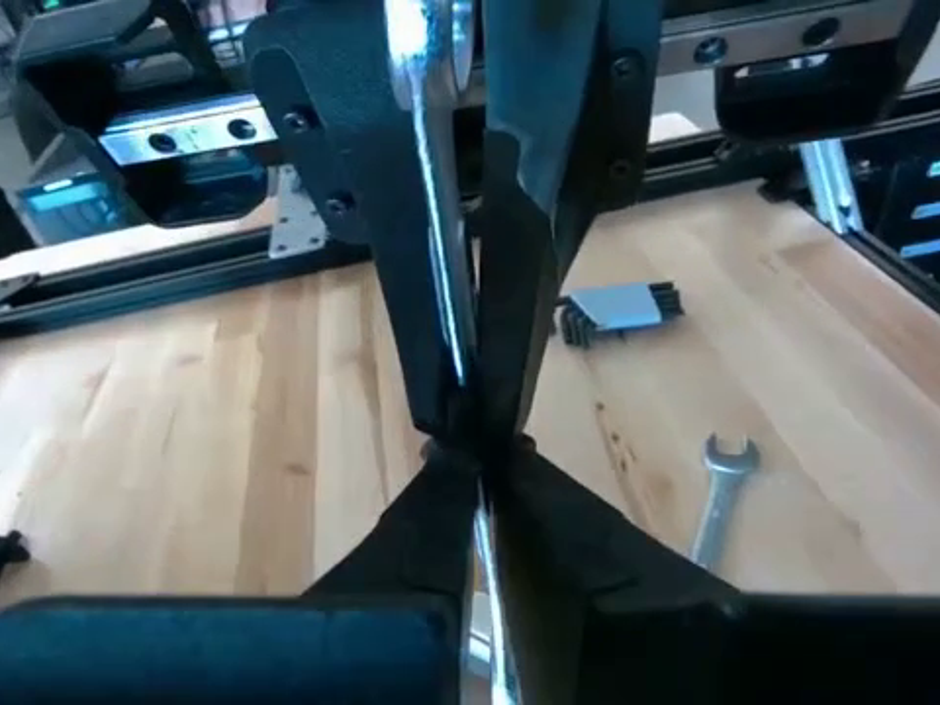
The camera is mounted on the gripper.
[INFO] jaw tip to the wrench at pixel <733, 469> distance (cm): 27.4
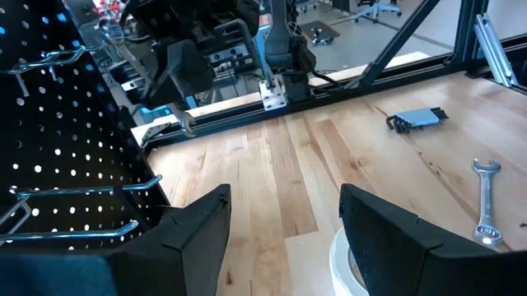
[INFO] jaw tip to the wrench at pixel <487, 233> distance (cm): 27.7
